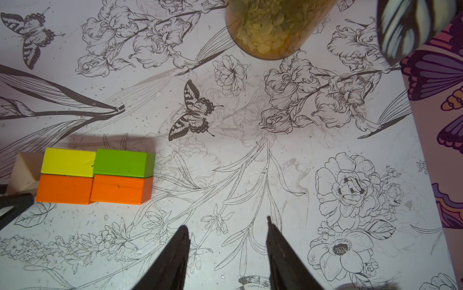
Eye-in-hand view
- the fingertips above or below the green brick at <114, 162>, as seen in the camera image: below
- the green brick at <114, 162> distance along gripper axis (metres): 0.106
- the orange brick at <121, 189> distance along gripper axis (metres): 0.089
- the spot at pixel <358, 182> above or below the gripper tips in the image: above
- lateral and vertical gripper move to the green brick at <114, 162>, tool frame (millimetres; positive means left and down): [141, 23]
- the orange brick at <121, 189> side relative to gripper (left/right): left
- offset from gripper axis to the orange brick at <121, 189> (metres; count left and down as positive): [0.131, 0.049]
